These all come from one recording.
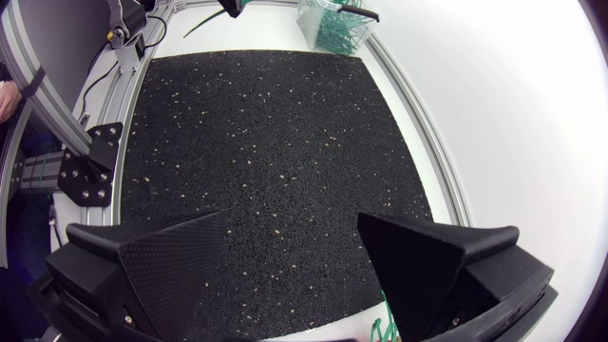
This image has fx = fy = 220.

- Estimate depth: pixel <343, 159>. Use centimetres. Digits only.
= 40.0
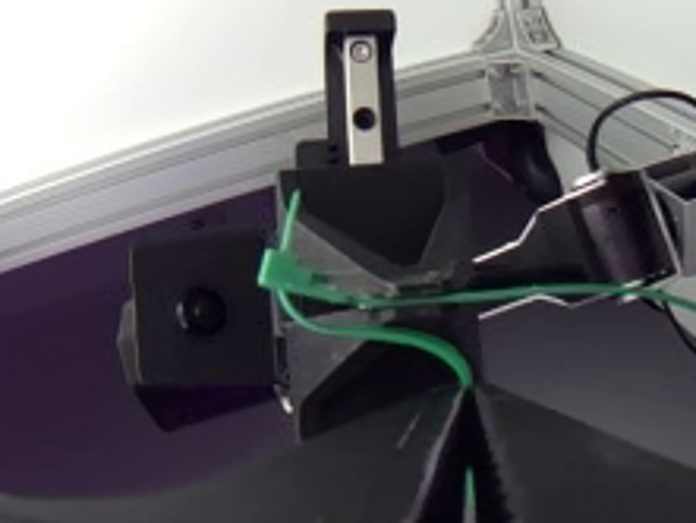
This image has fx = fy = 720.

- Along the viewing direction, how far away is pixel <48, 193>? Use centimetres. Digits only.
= 72.9
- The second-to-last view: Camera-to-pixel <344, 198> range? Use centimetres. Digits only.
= 36.4
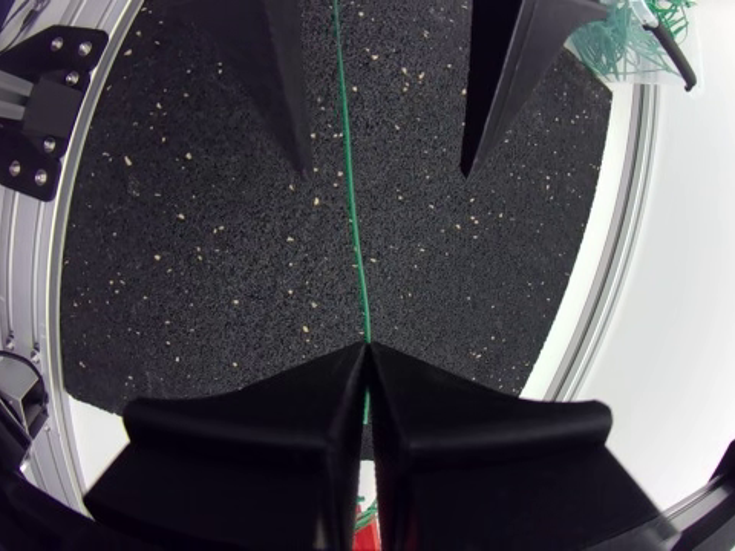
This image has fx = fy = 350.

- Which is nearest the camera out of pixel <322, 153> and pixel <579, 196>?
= pixel <322, 153>
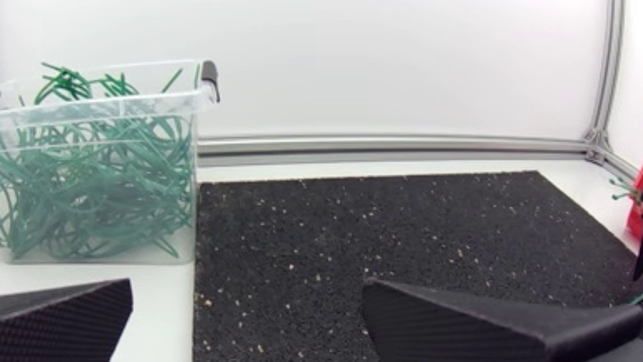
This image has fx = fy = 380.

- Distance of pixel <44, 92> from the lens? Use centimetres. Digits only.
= 32.3
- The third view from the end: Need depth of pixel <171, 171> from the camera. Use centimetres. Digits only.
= 74.9
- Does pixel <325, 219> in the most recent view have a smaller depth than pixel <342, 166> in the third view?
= No.
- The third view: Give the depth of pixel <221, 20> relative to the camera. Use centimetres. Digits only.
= 6.9
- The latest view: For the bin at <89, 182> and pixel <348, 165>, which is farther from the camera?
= pixel <348, 165>
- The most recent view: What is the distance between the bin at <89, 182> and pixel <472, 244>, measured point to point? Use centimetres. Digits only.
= 40.6
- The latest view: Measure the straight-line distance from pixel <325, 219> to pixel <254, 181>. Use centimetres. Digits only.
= 12.6
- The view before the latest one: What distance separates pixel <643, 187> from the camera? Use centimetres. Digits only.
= 41.4
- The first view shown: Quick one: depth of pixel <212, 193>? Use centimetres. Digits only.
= 31.8
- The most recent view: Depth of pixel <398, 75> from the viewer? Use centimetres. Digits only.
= 63.9
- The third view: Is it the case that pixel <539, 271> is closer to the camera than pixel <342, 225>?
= No.
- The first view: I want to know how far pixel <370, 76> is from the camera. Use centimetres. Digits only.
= 54.6
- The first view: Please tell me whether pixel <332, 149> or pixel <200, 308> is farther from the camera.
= pixel <332, 149>
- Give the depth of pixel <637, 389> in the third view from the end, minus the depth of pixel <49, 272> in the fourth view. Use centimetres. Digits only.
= 141.4
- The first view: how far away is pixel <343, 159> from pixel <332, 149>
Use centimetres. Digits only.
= 2.8
